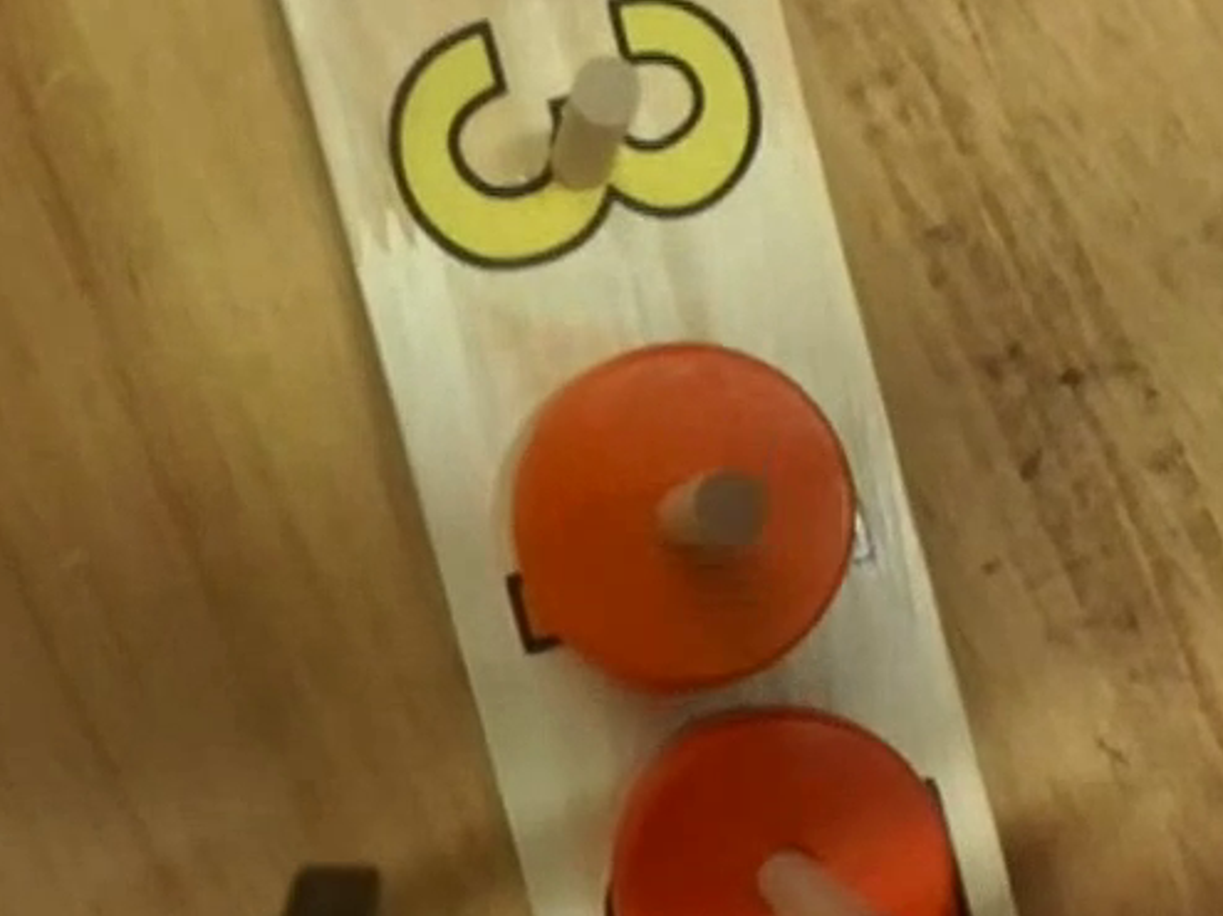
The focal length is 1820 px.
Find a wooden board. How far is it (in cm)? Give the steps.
Location: (647, 236)
Endpoints: (410, 473), (868, 346)
Apparent size = √((868 − 410)² + (473 − 346)²) = 475 px
Actual size ≈ 5.5 cm
Distance = focal length × actual size ÷ apparent size = 1820 × 5.5 ÷ 475 = 21.1 cm
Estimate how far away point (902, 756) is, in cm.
21.0
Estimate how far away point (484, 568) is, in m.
0.21
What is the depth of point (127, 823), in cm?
21.0
